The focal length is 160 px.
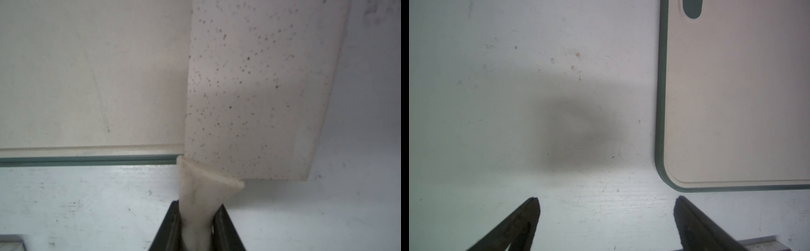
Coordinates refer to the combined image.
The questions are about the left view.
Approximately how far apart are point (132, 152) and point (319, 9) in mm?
122

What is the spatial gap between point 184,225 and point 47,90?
0.114 m

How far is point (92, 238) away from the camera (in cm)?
12.9

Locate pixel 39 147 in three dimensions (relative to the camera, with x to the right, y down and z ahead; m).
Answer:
(-0.114, 0.014, 0.106)

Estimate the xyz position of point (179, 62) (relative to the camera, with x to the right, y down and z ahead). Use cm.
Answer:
(-1.2, -3.5, 9.1)

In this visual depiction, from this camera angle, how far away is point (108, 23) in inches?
3.38

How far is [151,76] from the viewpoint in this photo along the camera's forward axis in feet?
0.304

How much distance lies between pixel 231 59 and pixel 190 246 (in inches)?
3.39

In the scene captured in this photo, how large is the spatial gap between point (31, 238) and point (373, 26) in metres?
0.277

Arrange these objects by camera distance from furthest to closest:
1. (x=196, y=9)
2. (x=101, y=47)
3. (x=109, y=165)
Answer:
(x=109, y=165)
(x=101, y=47)
(x=196, y=9)

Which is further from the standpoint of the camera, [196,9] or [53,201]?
[53,201]

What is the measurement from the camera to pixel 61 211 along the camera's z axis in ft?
0.402

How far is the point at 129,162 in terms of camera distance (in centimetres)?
10.8

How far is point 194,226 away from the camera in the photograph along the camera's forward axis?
0.077 m

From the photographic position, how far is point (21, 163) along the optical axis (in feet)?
0.362

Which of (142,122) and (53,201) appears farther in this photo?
(53,201)

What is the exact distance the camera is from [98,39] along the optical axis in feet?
0.288
